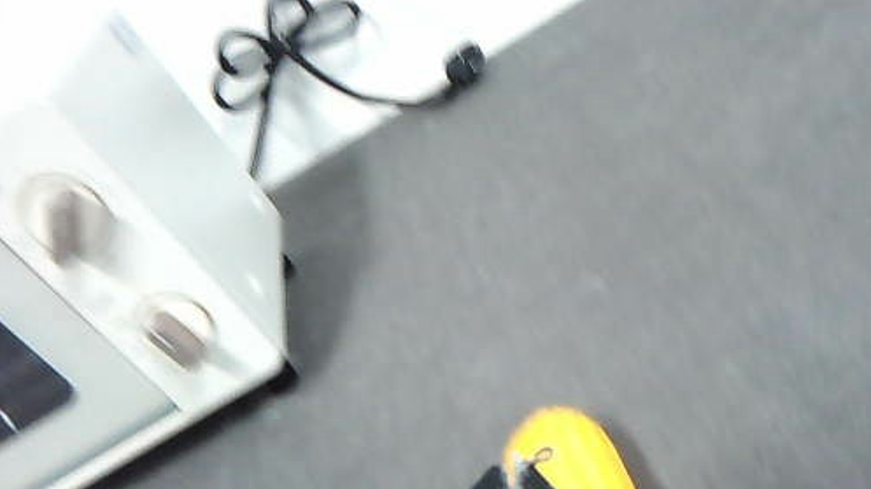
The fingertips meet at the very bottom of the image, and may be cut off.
How far to the side of the end effector does the white oven seen at <113, 274> lie? Reply in plain English.
For the white oven seen at <113, 274>: 19.7 cm to the left.
what's the forward distance to the white oven seen at <113, 274> from the fingertips along the gripper's pointing direction
Tell me briefly.
Something like 26.0 cm.
